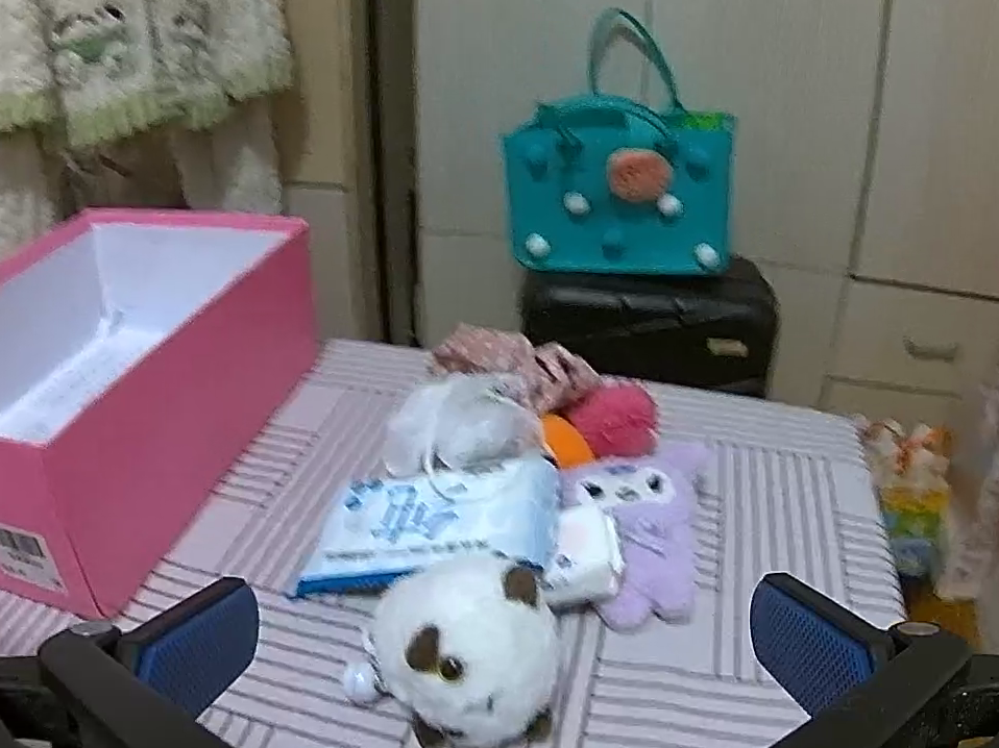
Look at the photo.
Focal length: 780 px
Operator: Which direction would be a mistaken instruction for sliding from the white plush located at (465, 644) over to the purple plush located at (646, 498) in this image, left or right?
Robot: left
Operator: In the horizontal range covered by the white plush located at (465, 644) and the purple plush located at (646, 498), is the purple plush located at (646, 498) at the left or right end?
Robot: right
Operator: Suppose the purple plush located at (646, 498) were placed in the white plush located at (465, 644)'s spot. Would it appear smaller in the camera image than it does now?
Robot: no
